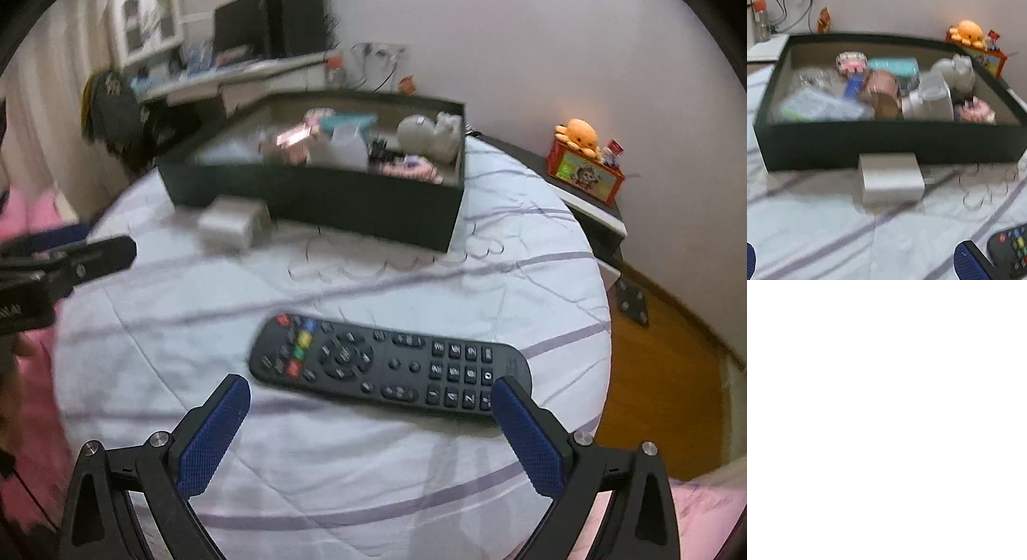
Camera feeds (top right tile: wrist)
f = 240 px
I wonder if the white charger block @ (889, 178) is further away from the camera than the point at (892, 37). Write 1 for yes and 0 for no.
0
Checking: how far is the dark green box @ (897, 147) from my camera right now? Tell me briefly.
About 0.206 meters from the camera.
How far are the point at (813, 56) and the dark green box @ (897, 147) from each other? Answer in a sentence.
I'd say 0.238 meters.
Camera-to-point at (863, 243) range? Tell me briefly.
0.162 meters, roughly.
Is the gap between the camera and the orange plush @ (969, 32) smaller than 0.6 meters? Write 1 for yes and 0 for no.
0
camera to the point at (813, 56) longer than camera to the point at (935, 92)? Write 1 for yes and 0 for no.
1
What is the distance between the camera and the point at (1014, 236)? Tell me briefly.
Somewhere near 0.173 meters.
